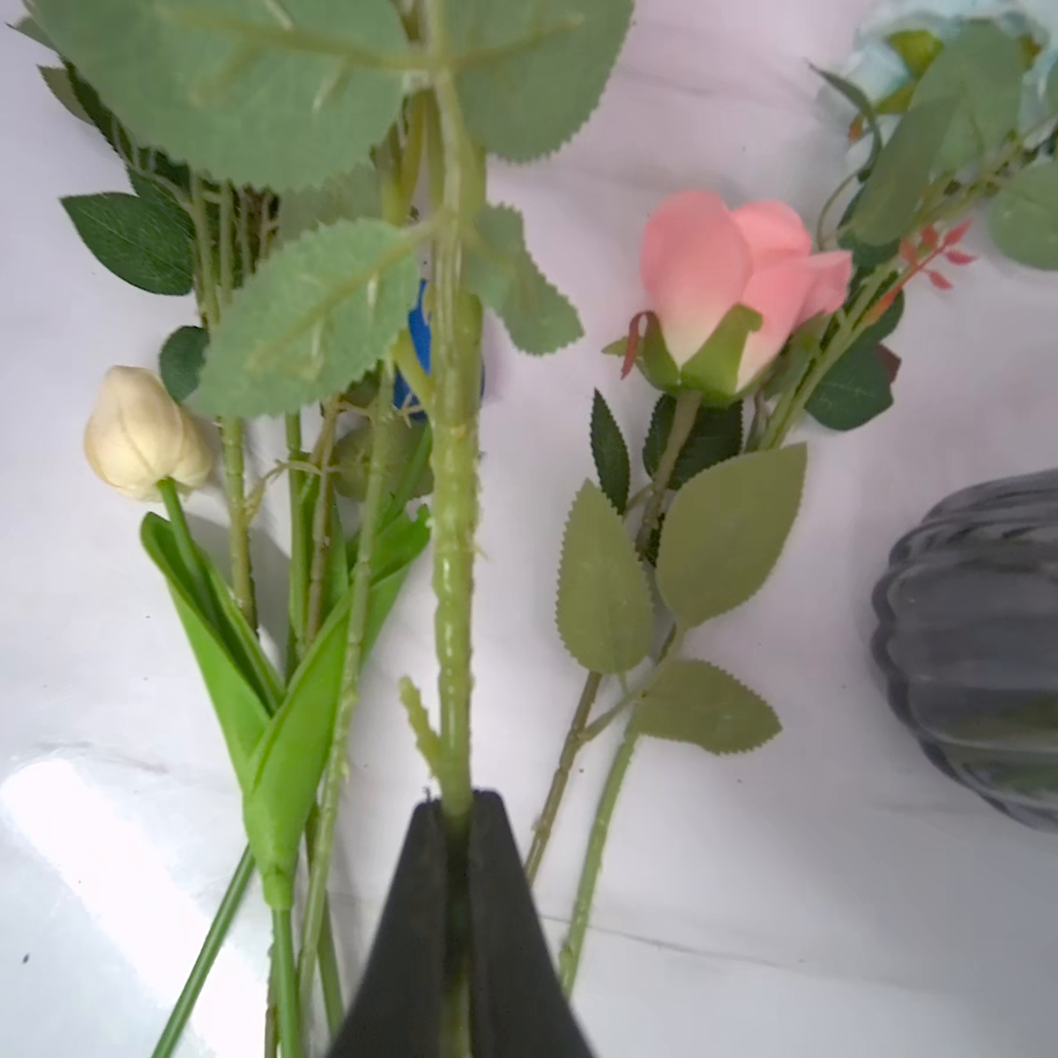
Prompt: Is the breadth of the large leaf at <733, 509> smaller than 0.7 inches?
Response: No

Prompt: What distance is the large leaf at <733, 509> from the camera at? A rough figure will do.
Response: The large leaf at <733, 509> is at a depth of 7 inches.

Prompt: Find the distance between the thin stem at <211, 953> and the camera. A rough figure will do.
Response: The picture puts the thin stem at <211, 953> at a depth of 7 inches.

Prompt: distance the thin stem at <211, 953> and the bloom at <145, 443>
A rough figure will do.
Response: A string stretched from the thin stem at <211, 953> to the bloom at <145, 443> would measure 6 inches.

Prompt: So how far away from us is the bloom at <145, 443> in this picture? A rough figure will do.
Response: The camera sees the bloom at <145, 443> at a depth of 7 inches.

